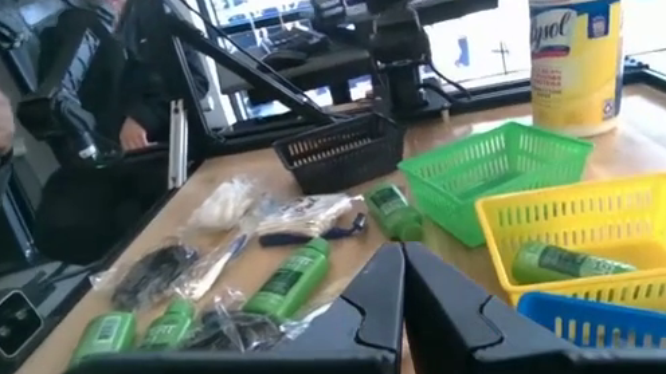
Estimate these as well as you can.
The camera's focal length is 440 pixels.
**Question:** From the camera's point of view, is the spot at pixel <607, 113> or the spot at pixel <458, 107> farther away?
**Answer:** the spot at pixel <458, 107>

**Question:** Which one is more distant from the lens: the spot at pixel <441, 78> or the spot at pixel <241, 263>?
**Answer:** the spot at pixel <441, 78>

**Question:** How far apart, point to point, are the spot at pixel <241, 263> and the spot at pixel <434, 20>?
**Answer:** 84.3 centimeters

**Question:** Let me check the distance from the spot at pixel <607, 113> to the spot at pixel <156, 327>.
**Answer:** 53.7 centimeters

